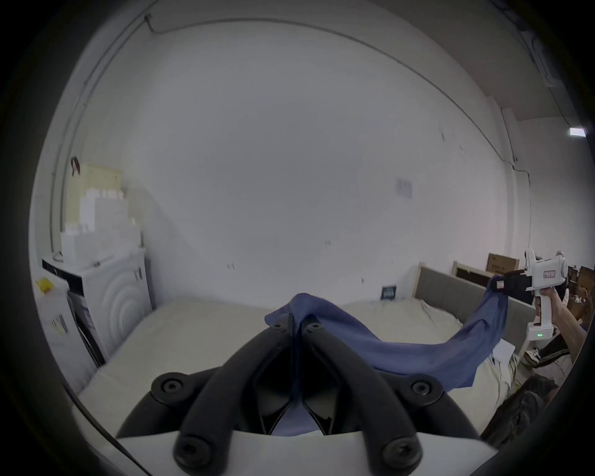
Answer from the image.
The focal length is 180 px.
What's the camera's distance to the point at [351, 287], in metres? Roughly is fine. Close to 1.30 m.
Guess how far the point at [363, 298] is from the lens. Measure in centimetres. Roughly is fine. It's about 133 cm away.
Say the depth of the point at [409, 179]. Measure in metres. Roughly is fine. The depth is 1.30 m.
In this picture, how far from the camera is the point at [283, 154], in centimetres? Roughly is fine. Approximately 107 cm.
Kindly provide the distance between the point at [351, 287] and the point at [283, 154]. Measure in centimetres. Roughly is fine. About 108 cm.
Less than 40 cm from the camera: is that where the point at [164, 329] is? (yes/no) No.
